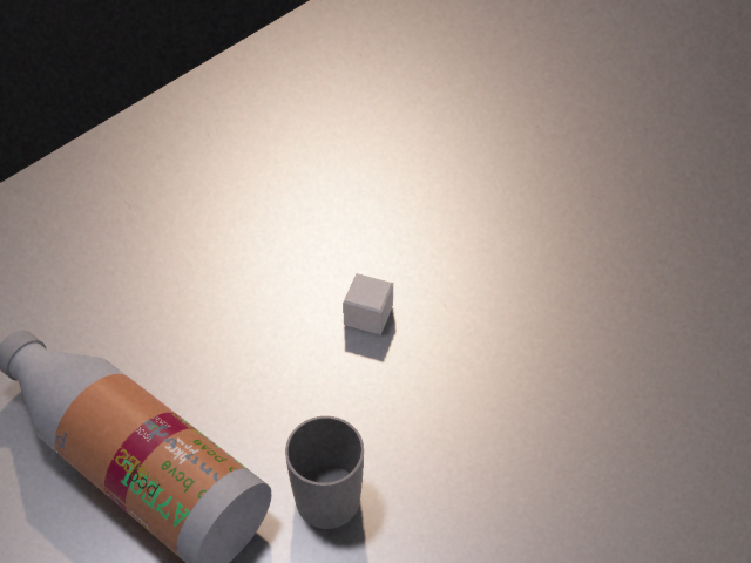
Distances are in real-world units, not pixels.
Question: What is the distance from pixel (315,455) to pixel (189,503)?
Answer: 91 millimeters

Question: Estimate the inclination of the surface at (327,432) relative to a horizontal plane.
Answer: 89°

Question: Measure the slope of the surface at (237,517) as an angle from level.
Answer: 90°

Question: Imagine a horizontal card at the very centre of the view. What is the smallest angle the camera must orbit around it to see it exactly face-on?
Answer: 39°

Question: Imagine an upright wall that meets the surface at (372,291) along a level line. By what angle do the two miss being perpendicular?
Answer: 0°

